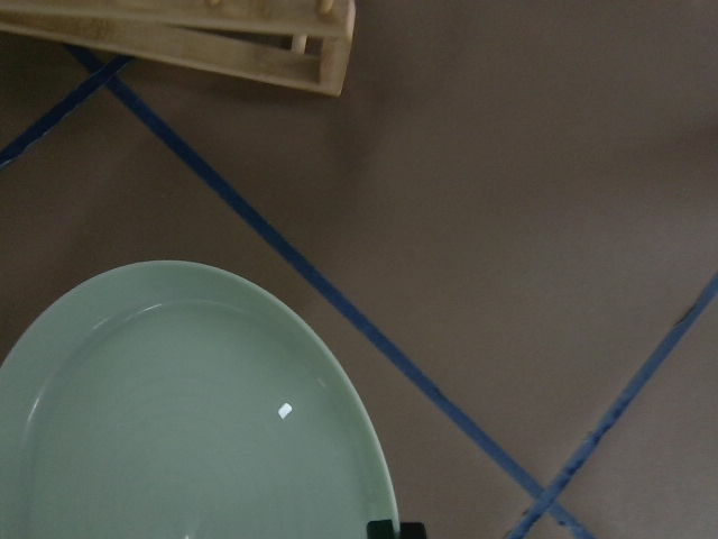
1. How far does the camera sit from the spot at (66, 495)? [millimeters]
212 mm
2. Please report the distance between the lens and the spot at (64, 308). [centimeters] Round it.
21 cm
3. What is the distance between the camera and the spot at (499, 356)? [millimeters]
305 mm
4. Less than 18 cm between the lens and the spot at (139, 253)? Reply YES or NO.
NO
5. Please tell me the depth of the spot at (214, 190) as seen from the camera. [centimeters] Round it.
31 cm
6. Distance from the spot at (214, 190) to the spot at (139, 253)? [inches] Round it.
2 in
